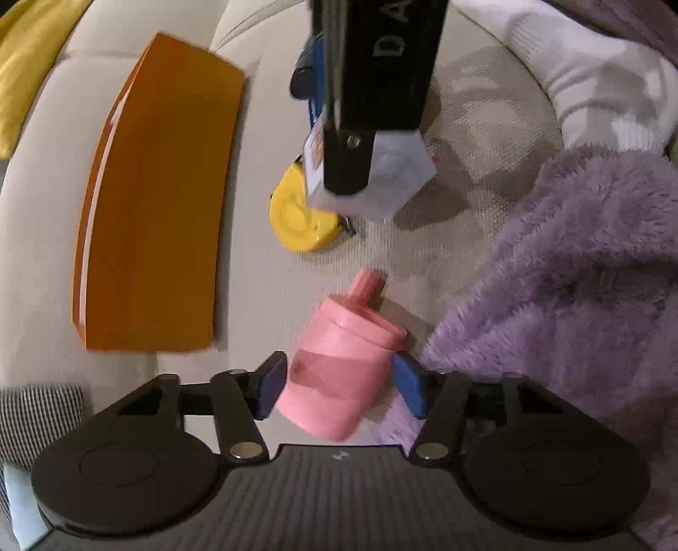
> What is the depth value of the spot at pixel 366,312? Measure in m.
Roughly 0.162 meters.
> Q: distance between the spot at pixel 112,277 and the spot at pixel 366,312? Measure in m.
Roughly 0.186 meters.
> What's the distance from my viewpoint to the spot at pixel 112,277? Measure in m.
Roughly 0.193 meters.
> How far off is the spot at pixel 424,439 from whoever took this picture? Measure in m.
Roughly 0.065 meters.
> How much further away from here is the spot at pixel 221,204 than the spot at pixel 316,322? Measure in m.
Roughly 0.110 meters.
> What's the length of the vector from the spot at pixel 245,142 to the spot at pixel 221,204? Measure in m.
Roughly 0.064 meters.
> Depth estimate for the spot at pixel 308,22, please. Measure in m.
Roughly 0.238 meters.
> Range to the spot at pixel 245,142? Measure in m.
Roughly 0.269 meters.
